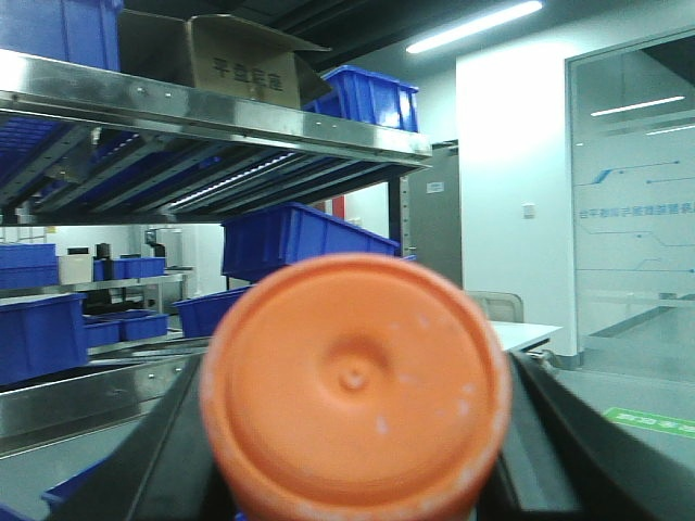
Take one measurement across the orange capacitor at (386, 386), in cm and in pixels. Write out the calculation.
Physical span ≈ 4.8 cm
Endpoints: (200, 386), (512, 386)
Apparent span = 512 - 200 = 312 px
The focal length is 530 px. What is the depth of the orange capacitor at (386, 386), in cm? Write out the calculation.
Distance = focal length × physical span / apparent span = 530 × 4.8 / 312 = 8.2 cm
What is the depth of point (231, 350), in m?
0.08
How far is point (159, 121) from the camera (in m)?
0.97
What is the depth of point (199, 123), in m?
1.00
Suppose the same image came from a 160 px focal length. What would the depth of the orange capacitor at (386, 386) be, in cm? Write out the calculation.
Distance = focal length × physical span / apparent span = 160 × 4.8 / 312 = 2.5 cm
